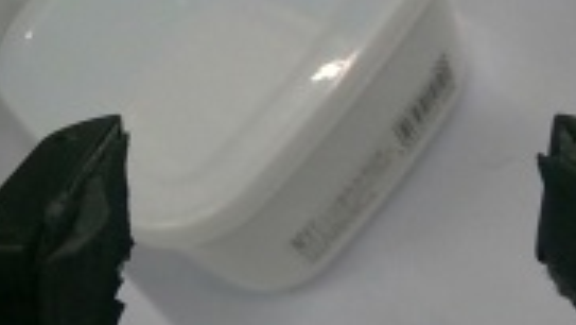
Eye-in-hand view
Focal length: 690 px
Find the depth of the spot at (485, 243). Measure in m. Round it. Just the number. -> 0.19
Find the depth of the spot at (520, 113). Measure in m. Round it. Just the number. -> 0.21
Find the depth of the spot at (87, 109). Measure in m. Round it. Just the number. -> 0.19
